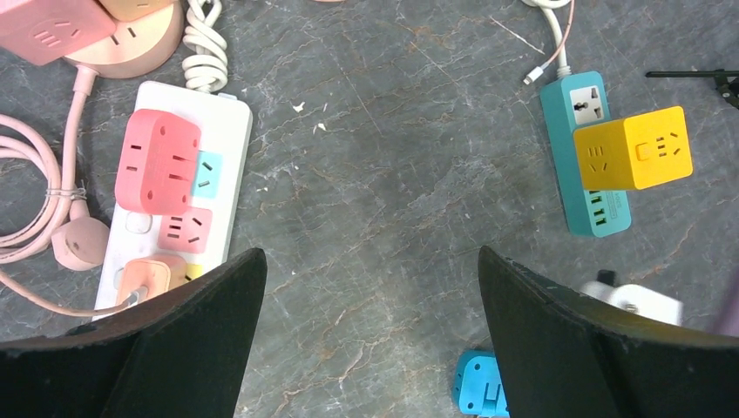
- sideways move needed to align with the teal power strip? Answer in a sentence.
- The arm's lateral step to align the jaws with the teal power strip is 0.192 m right.
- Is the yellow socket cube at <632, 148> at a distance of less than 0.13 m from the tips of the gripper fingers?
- No.
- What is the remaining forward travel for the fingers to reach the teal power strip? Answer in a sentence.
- The forward offset of the teal power strip from the gripper's fingertips along the gripper's pointing direction is 0.226 m.
